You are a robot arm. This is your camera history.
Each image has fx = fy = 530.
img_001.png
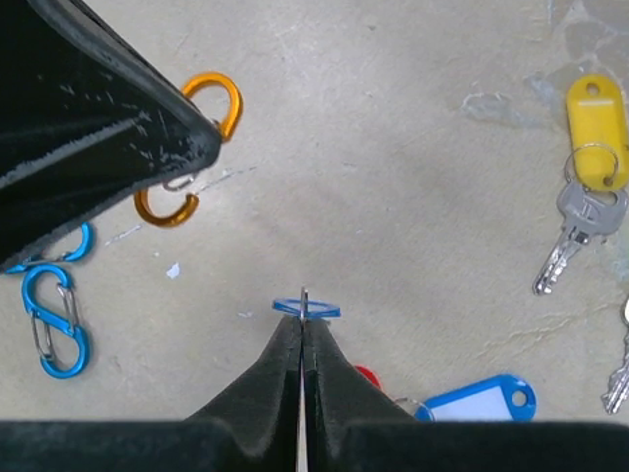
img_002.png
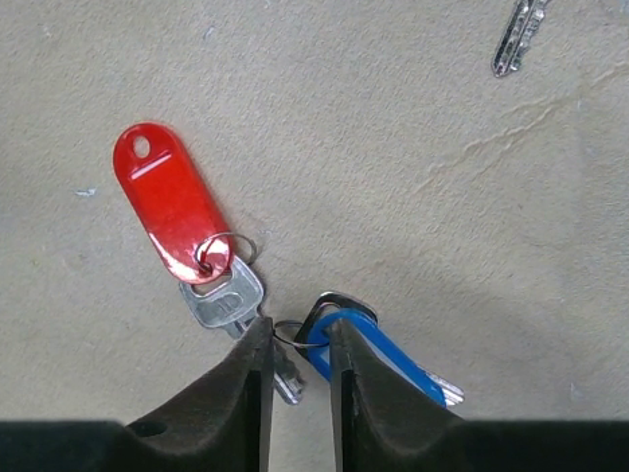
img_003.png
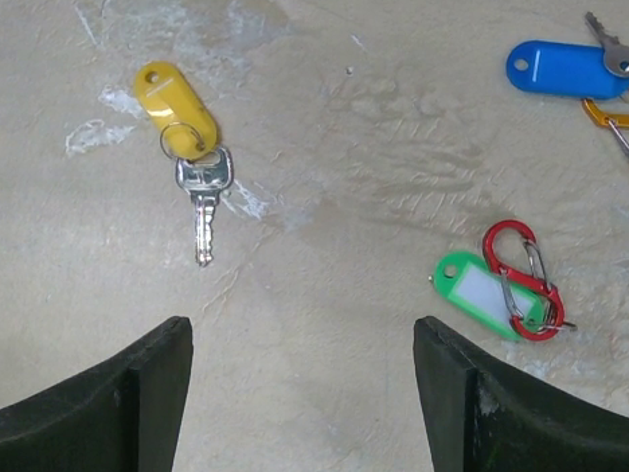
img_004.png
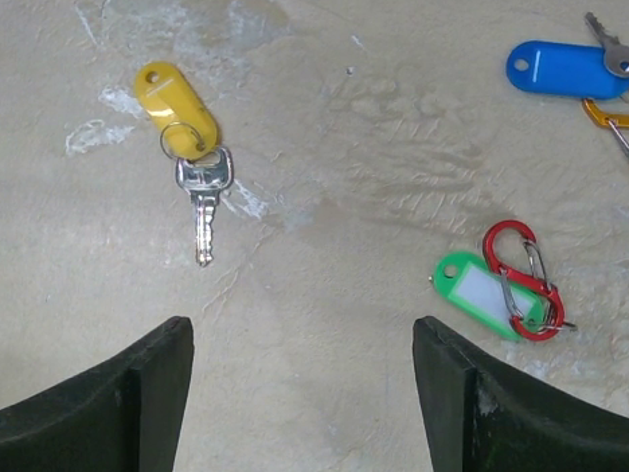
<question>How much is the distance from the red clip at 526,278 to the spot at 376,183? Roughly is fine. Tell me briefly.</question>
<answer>I'd say 3 in.</answer>
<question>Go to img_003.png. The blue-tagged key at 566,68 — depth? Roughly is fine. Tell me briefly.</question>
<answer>Estimated at 9 in.</answer>
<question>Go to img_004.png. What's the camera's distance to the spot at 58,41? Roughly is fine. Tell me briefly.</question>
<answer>The depth is 10 in.</answer>
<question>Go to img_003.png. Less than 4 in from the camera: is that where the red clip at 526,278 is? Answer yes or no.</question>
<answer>no</answer>
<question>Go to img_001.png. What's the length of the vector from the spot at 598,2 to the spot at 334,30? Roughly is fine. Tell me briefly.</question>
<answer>Straight line: 4 in.</answer>
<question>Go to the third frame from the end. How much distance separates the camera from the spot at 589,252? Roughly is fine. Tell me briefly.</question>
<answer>6 in from the camera.</answer>
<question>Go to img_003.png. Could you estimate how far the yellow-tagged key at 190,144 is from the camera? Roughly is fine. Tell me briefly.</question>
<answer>It's 9 in away.</answer>
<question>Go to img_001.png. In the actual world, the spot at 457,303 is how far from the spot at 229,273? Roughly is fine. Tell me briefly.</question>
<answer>roughly 4 in</answer>
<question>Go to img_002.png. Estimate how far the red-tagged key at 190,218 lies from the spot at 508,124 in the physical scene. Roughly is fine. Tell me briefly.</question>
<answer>roughly 4 in</answer>
